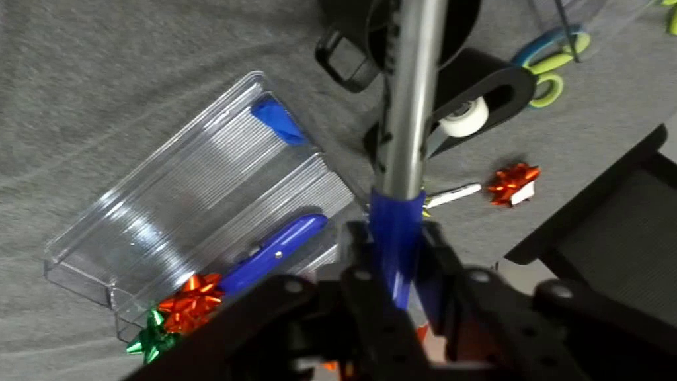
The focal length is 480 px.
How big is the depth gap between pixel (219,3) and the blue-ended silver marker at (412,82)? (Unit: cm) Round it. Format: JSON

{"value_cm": 21}

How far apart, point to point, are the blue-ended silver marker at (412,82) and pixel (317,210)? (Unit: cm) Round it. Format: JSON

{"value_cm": 37}

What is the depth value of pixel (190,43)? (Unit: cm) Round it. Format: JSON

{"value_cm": 36}

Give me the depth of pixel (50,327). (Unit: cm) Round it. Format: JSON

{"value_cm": 48}

